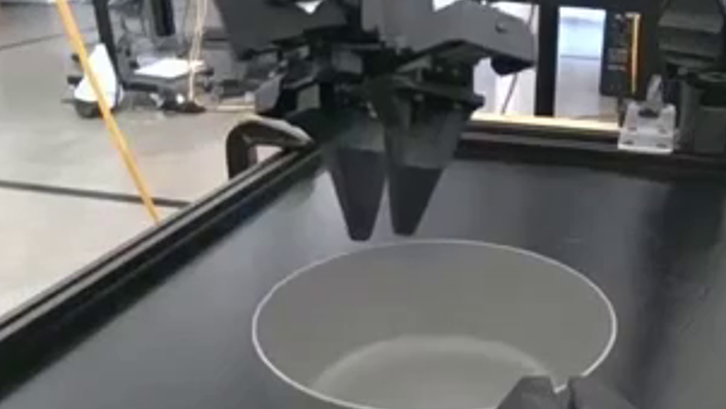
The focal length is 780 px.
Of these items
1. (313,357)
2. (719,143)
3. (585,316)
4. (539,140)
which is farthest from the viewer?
(539,140)

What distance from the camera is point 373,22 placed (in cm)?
39.1

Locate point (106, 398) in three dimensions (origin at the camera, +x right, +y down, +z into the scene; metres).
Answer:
(-0.130, 0.101, 0.420)

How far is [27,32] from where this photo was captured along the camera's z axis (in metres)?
6.604

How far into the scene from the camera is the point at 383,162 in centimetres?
43.6

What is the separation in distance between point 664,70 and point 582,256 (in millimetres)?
263

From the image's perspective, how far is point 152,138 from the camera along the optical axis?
4.302 meters

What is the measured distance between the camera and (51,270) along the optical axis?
9.319ft

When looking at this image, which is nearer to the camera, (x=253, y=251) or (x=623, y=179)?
(x=253, y=251)

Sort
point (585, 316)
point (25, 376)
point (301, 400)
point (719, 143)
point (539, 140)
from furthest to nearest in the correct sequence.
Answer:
point (539, 140)
point (719, 143)
point (25, 376)
point (585, 316)
point (301, 400)

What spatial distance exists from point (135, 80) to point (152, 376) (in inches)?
192.28

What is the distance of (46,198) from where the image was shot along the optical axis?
352.2 cm

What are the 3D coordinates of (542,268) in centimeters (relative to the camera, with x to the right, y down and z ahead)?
(9.3, 3.3, 39.3)

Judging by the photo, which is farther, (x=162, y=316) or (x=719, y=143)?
(x=719, y=143)

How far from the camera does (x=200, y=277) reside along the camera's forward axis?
1.801 ft

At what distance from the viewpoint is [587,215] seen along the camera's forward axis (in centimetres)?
62.7

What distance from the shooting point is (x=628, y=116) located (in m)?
0.793

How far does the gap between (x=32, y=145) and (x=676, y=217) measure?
4.106 m

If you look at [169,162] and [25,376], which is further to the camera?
[169,162]

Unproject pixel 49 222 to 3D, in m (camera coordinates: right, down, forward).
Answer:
(-1.197, 0.082, 3.254)

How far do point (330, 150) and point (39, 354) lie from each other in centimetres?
20.1

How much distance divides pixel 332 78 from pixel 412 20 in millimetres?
51

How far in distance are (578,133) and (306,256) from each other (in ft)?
1.189
